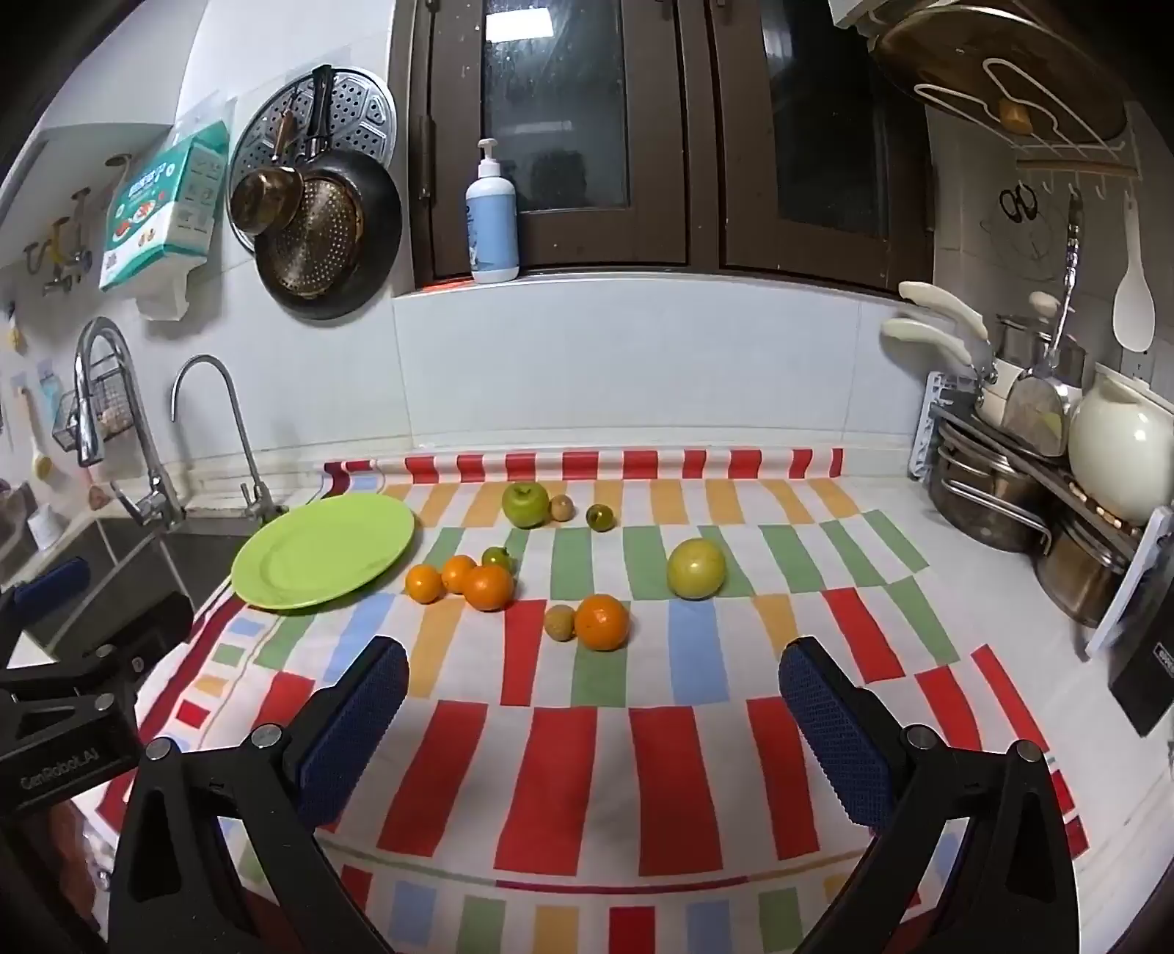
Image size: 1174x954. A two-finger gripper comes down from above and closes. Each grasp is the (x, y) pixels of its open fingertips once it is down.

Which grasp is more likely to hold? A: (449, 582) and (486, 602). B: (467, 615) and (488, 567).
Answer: B

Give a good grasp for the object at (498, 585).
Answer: [[456, 602], [523, 597]]

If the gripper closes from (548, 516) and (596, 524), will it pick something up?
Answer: No

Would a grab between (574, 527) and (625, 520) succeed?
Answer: Yes

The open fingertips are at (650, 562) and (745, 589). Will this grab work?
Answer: Yes

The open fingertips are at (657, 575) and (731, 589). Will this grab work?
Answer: Yes

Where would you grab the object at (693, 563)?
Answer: [[655, 568], [734, 591]]

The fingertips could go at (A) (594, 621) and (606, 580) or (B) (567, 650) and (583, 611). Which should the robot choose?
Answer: B

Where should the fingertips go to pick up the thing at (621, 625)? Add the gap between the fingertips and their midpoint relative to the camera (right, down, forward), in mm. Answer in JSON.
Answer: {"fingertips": [[539, 622], [636, 633]], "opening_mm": 75, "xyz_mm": [-5, 92, 331]}

